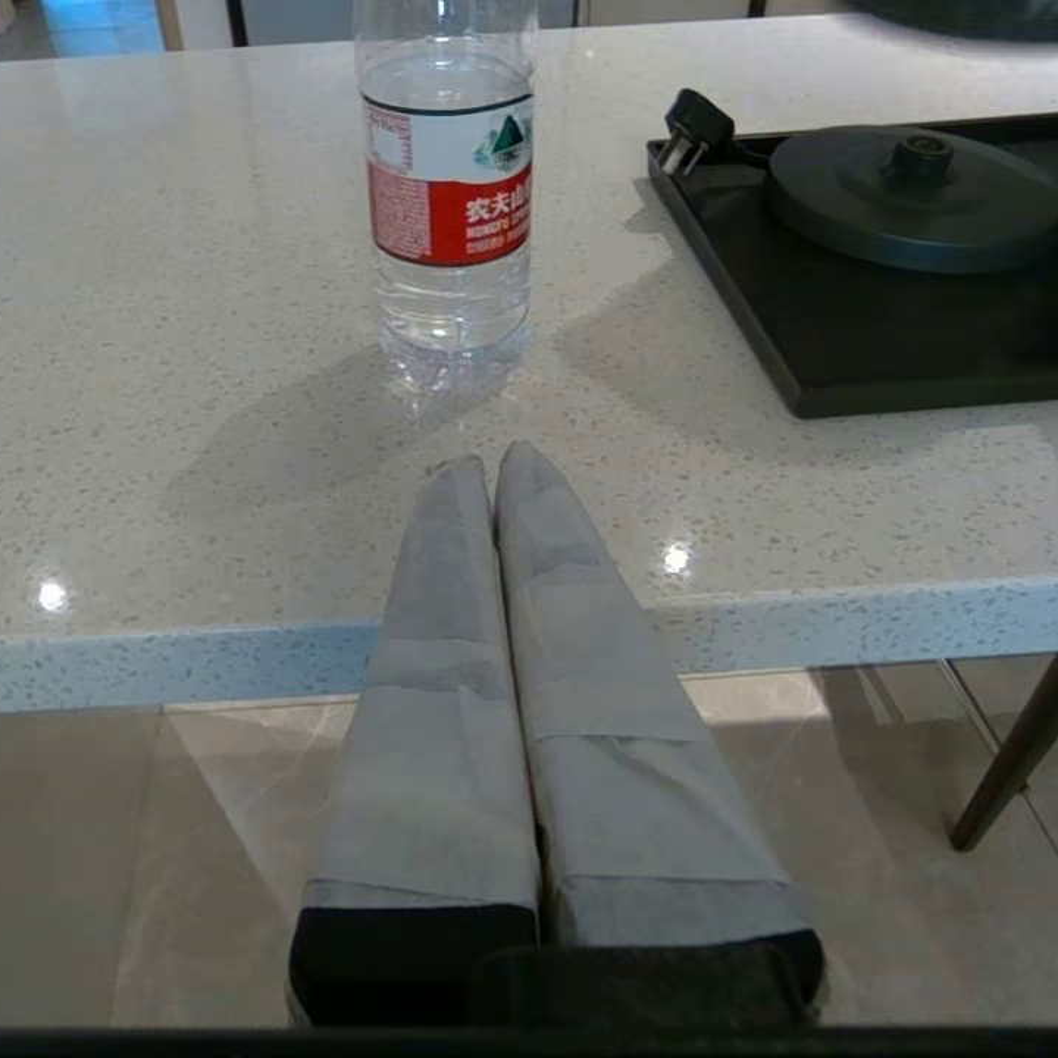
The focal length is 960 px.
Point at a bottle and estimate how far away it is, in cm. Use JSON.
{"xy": [443, 49], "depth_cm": 31.5}
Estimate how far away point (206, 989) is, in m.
1.188
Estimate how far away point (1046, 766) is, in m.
1.272
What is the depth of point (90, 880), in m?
1.058
